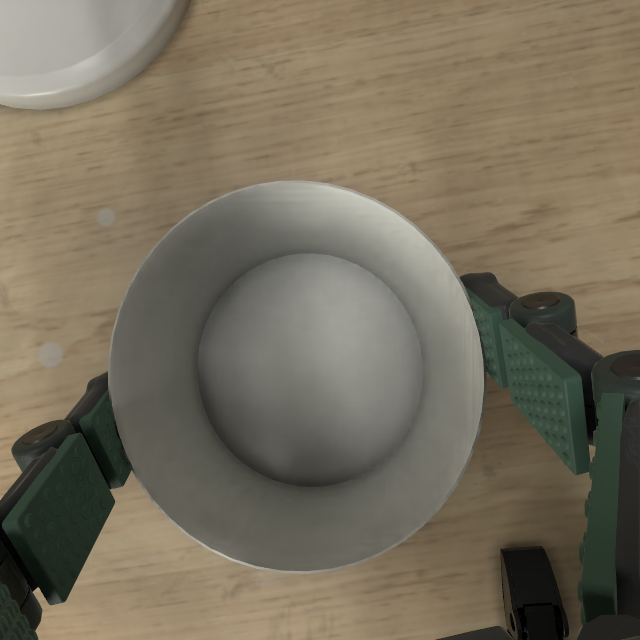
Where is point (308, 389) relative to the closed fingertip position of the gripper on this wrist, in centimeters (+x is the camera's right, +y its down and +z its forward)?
(0.3, 1.1, 4.0)

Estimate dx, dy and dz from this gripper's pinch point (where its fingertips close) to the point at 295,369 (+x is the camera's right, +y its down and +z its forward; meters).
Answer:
(-0.003, 0.004, 0.041)

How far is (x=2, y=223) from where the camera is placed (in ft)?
0.931

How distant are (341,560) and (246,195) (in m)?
0.112

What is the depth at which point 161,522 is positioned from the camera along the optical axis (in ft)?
0.876

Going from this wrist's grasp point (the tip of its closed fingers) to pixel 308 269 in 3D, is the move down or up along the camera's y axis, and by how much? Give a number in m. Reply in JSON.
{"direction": "up", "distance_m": 0.036}

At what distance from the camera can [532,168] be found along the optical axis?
0.268 meters

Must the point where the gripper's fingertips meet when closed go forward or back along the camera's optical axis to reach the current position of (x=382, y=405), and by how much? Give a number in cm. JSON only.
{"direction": "forward", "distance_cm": 3.8}

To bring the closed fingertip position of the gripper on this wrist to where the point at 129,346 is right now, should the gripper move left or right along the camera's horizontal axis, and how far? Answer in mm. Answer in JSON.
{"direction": "left", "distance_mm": 53}

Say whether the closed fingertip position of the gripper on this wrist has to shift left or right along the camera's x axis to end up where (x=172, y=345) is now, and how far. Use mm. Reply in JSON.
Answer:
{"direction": "left", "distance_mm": 46}

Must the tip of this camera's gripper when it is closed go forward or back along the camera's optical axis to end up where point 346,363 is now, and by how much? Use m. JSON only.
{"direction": "forward", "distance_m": 0.040}

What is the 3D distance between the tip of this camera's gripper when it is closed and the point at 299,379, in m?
0.041

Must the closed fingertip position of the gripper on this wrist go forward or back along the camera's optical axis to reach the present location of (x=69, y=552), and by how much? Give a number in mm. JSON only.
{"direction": "back", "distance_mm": 47}

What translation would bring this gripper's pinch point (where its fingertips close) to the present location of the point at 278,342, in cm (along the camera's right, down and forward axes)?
(-0.9, -0.7, 4.2)

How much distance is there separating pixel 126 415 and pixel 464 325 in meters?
0.107

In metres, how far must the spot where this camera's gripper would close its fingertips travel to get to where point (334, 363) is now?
0.042

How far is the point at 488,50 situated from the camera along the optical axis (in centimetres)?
27.4

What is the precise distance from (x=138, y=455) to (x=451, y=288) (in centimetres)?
10.7

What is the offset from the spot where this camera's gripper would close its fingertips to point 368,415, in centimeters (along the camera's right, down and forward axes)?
(2.6, 2.1, 3.8)

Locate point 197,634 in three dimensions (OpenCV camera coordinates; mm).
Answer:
(-60, 155, 262)
